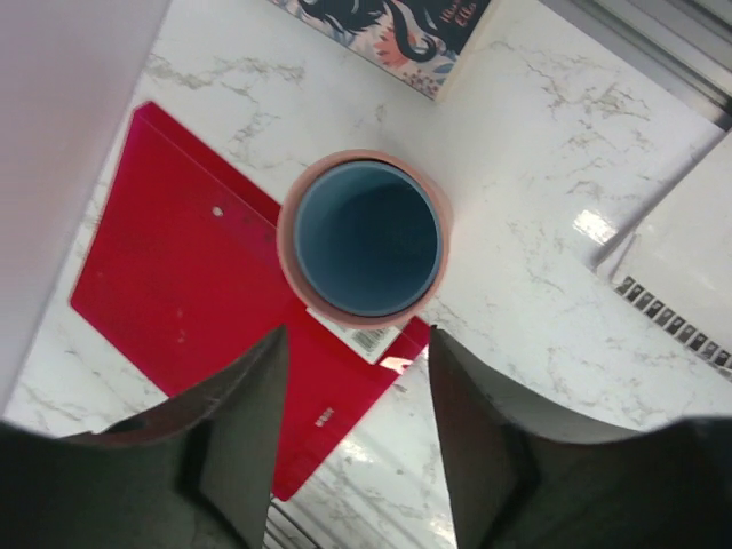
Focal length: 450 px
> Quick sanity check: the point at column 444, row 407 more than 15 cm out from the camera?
no
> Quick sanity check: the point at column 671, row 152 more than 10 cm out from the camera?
yes
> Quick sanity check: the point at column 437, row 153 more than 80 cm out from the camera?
no
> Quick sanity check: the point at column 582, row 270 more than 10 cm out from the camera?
yes
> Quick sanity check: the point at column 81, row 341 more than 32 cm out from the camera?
yes
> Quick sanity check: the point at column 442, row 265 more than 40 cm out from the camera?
no
